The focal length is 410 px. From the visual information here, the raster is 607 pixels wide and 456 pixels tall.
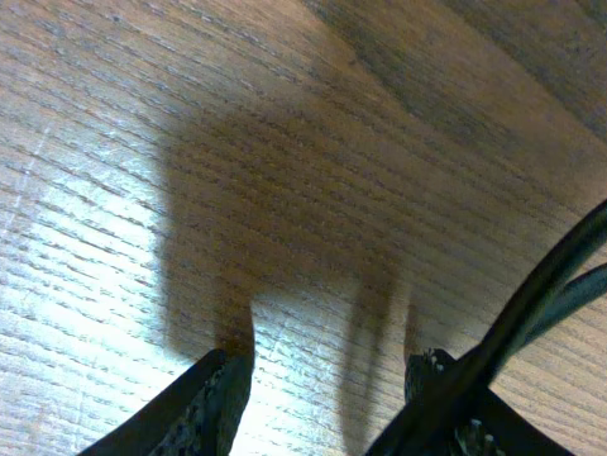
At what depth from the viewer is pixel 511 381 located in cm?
10.5

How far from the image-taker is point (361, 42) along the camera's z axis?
7.7 centimetres

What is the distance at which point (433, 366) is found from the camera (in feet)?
0.275

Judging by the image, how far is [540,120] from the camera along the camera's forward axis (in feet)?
0.277

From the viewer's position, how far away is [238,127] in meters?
0.081

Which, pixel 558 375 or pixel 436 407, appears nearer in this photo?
pixel 436 407

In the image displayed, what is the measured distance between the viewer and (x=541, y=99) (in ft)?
0.272

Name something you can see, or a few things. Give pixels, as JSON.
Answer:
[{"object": "black cable", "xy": [602, 234]}]

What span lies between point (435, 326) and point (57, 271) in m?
0.085

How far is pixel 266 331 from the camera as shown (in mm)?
95

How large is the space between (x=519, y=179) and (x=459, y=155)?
15mm

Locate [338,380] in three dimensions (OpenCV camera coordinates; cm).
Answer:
(0.9, 3.8, 10.1)

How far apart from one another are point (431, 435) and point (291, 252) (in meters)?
0.044

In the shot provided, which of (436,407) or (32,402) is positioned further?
(32,402)

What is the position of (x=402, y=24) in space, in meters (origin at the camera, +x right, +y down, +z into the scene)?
(0.019, -0.039, 0.077)

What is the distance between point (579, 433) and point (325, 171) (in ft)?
0.352

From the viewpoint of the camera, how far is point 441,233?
0.091 m
